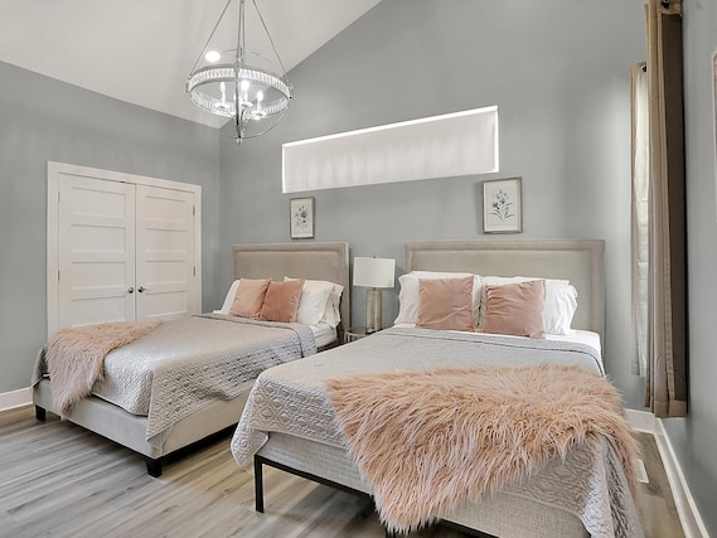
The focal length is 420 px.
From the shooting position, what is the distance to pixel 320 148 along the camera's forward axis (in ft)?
14.2

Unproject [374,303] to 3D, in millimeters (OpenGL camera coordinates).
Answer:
(140, -300, -3708)

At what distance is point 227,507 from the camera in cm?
205

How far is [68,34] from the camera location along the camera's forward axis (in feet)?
10.6

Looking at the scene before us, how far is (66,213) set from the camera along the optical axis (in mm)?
3654

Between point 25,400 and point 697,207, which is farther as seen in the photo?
point 25,400

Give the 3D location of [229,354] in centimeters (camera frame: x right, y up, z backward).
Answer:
(-85, -56, -273)

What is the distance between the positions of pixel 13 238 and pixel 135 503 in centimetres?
255

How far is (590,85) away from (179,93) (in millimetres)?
3772

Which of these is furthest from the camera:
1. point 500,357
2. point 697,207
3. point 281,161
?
point 281,161

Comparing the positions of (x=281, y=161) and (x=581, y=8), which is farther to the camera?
(x=281, y=161)

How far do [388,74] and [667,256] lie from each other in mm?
2871

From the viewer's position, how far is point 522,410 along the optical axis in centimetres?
146

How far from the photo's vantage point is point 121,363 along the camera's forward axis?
8.11ft

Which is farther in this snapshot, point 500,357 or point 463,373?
point 500,357

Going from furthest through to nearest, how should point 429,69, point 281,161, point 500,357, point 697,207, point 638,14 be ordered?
point 281,161 > point 429,69 > point 638,14 > point 500,357 > point 697,207

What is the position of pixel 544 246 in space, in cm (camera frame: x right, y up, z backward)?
(141, 17, -324)

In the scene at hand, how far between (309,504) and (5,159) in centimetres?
352

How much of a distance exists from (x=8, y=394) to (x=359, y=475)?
3.28 m

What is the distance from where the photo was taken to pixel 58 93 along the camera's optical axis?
358cm

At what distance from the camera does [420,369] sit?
2.00 metres

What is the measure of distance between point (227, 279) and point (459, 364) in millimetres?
3610

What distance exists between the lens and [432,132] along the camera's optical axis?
3806 millimetres
